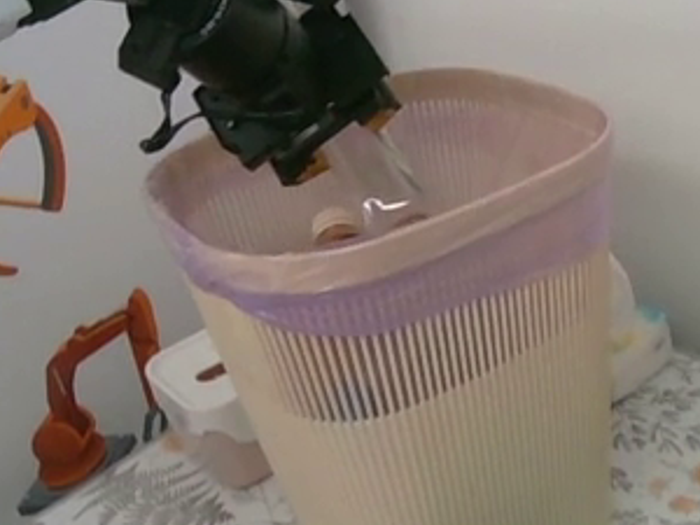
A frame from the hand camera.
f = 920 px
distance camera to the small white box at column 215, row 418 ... 73.9 centimeters.
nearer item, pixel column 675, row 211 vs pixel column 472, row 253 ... Pixel column 472, row 253.
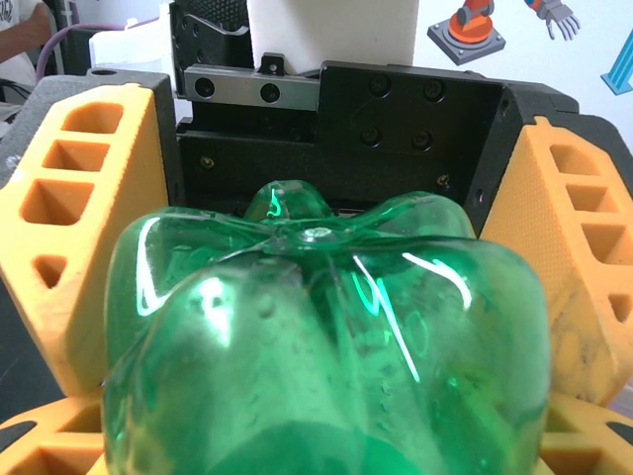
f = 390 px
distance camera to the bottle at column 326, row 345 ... 5.3 centimeters.
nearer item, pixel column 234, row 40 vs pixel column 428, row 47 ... Pixel column 234, row 40.
